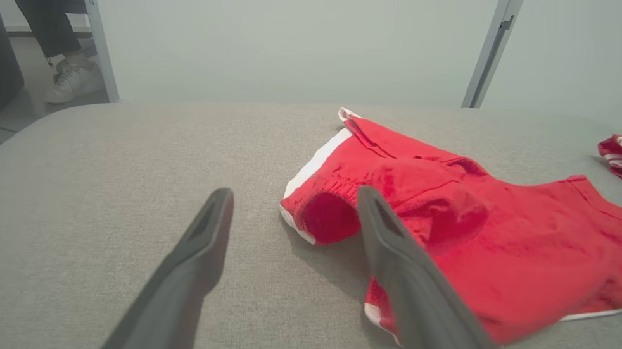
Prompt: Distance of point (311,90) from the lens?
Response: Approx. 84.2 cm.

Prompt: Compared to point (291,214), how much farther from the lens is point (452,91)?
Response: Approx. 63.0 cm.

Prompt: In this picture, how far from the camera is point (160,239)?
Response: Approx. 25.3 cm.

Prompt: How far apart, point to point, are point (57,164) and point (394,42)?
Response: Approx. 75.6 cm.

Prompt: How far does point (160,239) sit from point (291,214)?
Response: Approx. 11.1 cm.

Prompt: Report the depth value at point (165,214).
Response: Approx. 27.5 cm.

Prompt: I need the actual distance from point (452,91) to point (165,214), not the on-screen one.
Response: Approx. 86.1 cm.

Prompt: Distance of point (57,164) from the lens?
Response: Approx. 32.9 cm.

